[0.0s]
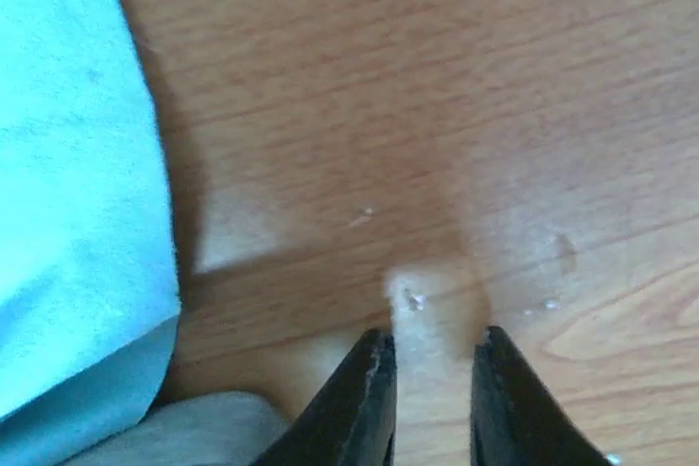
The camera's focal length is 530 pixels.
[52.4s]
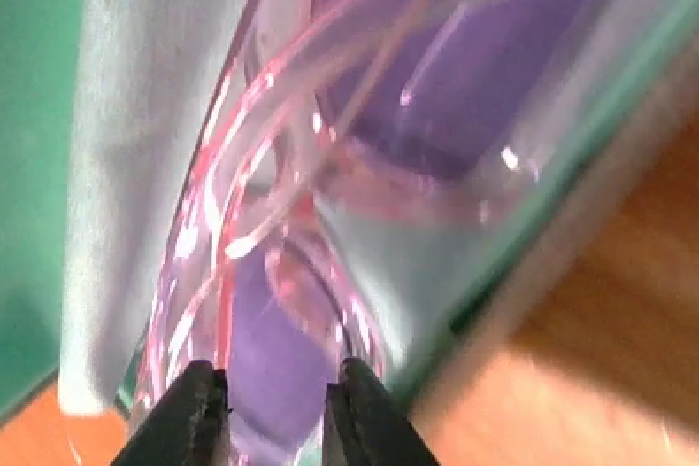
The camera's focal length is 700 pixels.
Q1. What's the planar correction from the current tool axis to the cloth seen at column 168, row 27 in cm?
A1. left: 1.6, up: 4.1

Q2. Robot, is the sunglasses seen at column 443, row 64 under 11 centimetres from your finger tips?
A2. yes

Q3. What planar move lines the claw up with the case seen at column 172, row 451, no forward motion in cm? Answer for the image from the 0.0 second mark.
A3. left: 4.0, down: 0.2

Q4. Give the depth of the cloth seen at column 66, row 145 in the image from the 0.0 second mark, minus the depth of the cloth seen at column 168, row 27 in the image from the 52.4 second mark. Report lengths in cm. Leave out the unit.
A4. -3.3

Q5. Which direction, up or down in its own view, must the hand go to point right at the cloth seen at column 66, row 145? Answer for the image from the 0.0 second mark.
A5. up

